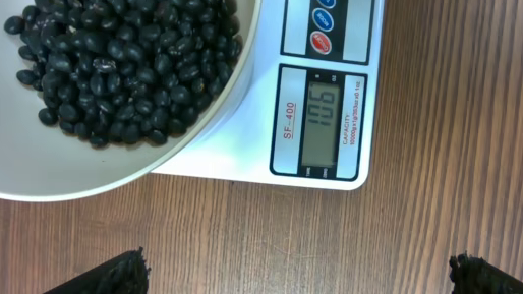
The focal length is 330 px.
[request] what's the forward distance to the bowl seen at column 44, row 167 from the fingertips along the gripper's axis
(Unit: centimetres)
[reply] 6.2 centimetres
[request] would 5.7 centimetres of forward travel leave the gripper short of the scale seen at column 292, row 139
[reply] yes
[request] Check: the bowl lies to the left of the end effector?
[reply] yes
[request] side-to-side offset of the scale from fingertips
(Unit: centimetres)
[reply] 0.9 centimetres left
